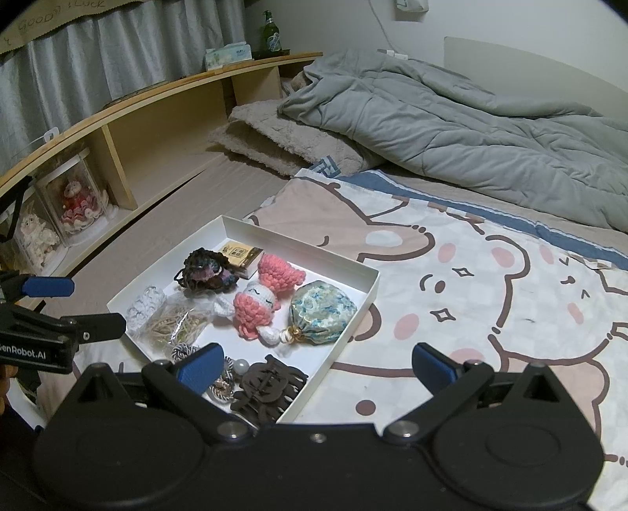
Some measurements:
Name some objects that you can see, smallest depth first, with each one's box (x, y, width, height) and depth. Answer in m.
pink crochet doll: [214, 254, 92, 86], 0.353 m
clear plastic bag: [139, 291, 75, 67], 0.359 m
blue floral pouch: [288, 281, 69, 63], 0.361 m
white shallow box: [108, 216, 271, 206], 0.417 m
small yellow box: [220, 241, 43, 38], 0.452 m
gray comforter: [279, 51, 349, 181], 0.560 m
beige fleece cushion: [210, 100, 175, 76], 0.786 m
green glass bottle: [263, 11, 19, 41], 0.993 m

